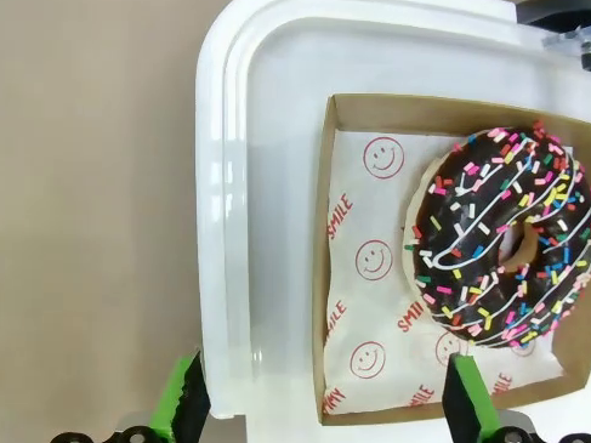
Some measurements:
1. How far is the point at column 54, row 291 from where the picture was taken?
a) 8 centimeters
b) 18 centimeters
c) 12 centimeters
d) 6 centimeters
b
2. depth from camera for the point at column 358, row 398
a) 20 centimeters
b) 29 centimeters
a
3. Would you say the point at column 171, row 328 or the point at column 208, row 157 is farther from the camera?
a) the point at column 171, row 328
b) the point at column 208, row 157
a
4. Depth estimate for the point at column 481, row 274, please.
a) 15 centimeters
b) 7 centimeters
a
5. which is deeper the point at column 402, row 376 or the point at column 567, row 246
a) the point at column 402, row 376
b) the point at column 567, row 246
a
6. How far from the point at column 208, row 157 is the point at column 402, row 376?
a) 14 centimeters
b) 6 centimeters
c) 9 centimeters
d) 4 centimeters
a
